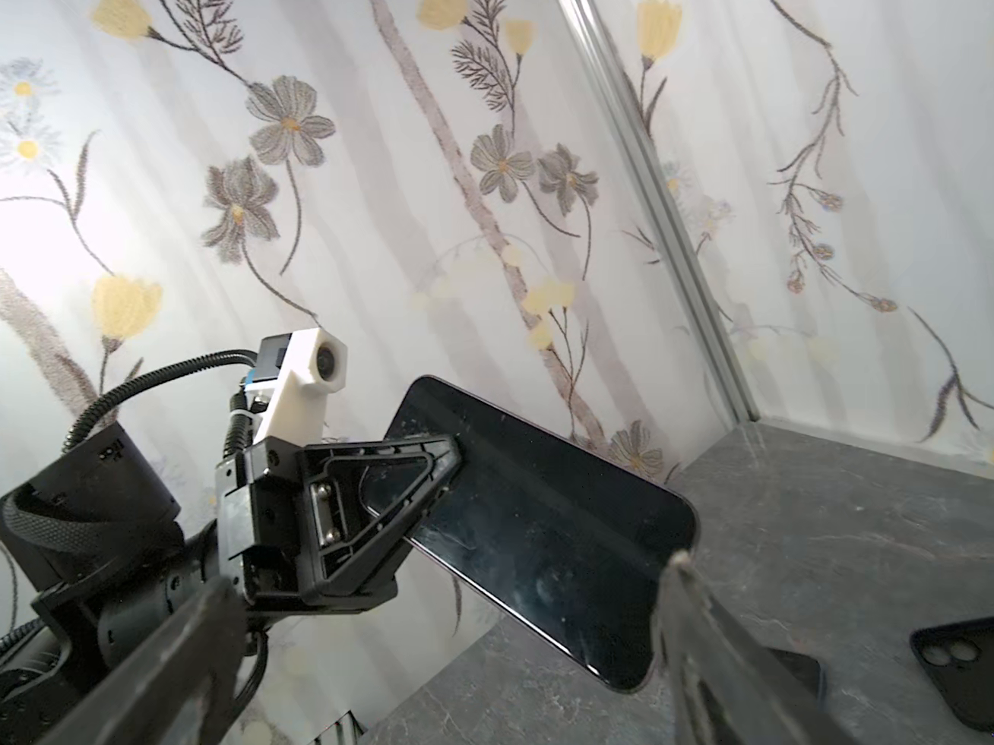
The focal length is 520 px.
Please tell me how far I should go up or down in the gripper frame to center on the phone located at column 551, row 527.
0.086 m down

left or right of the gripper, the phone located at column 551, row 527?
right

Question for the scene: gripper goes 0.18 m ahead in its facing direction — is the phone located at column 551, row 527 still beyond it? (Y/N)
N

